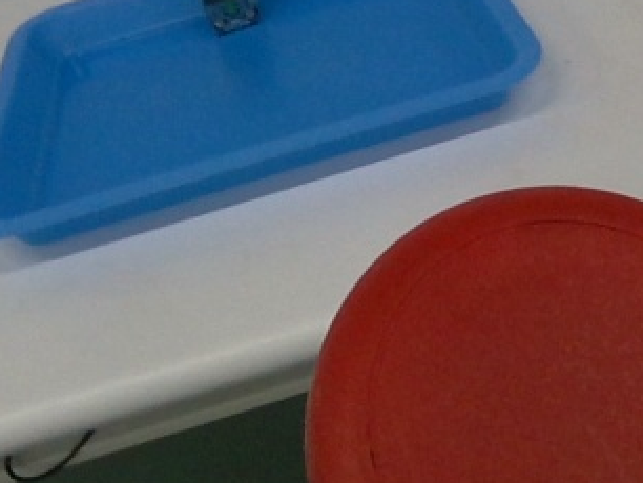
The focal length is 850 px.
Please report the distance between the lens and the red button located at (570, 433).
6.1 centimetres
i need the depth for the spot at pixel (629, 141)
42.8 centimetres
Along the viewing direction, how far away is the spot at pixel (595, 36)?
50.1 centimetres
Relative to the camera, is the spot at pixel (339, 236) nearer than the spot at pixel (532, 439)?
Nope
